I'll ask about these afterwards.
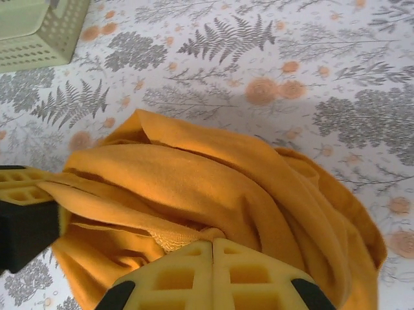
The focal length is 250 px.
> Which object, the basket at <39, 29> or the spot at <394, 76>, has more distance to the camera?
basket at <39, 29>
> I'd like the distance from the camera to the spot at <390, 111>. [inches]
12.0
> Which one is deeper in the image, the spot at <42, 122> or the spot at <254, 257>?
spot at <42, 122>
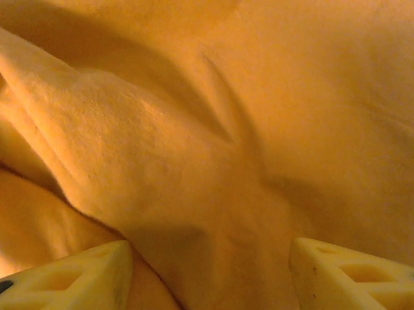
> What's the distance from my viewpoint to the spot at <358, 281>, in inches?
2.8
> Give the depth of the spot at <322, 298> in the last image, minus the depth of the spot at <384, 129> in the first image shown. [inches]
-9.0
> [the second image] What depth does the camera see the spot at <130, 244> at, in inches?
3.5
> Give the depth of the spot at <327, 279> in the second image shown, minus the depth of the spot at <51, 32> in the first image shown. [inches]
-14.1
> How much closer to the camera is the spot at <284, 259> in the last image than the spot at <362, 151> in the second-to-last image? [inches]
7.2
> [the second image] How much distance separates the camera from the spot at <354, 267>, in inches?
2.8
